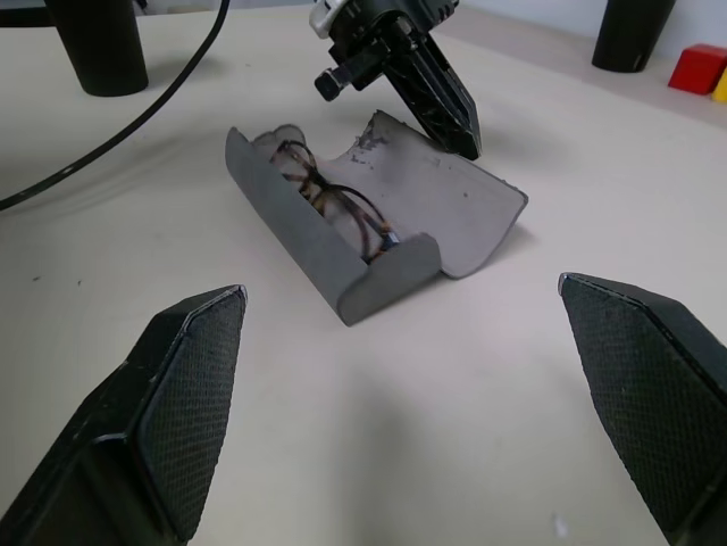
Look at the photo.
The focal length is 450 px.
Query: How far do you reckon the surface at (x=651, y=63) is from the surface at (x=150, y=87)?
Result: 62.7 cm
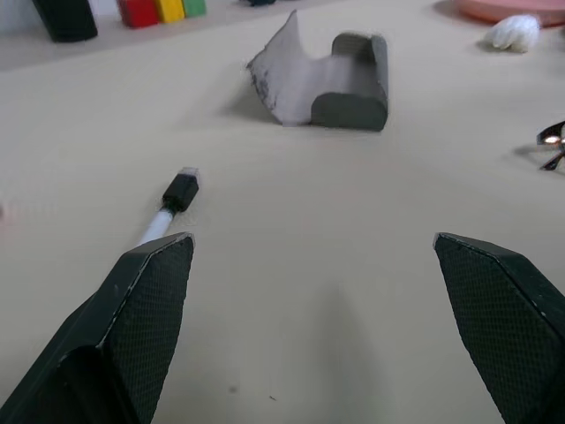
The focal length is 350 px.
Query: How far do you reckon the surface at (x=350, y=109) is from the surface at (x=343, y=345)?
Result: 17.7 cm
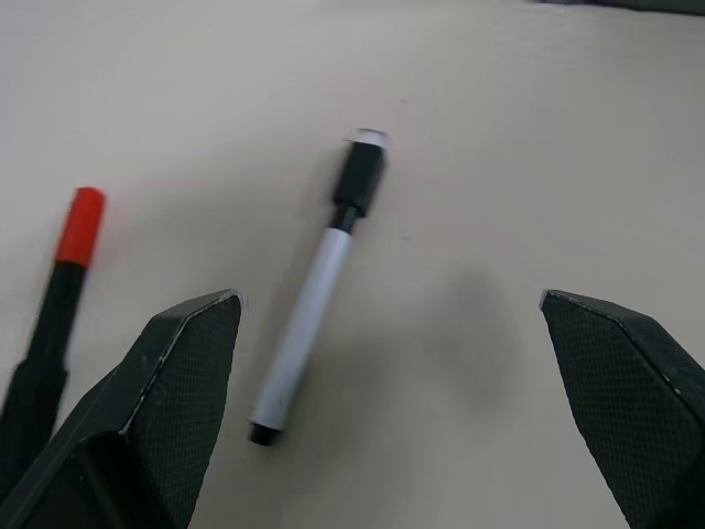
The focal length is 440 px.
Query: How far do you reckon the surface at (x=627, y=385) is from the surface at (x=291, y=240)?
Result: 11.1 cm
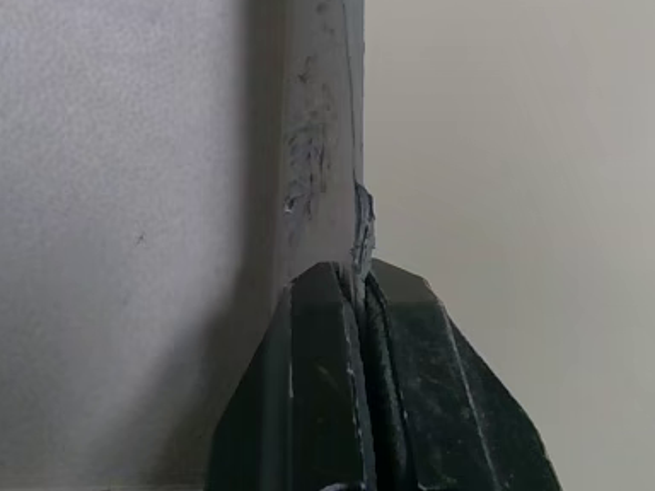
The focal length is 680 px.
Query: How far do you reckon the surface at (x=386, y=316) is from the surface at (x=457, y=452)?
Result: 1.7 cm
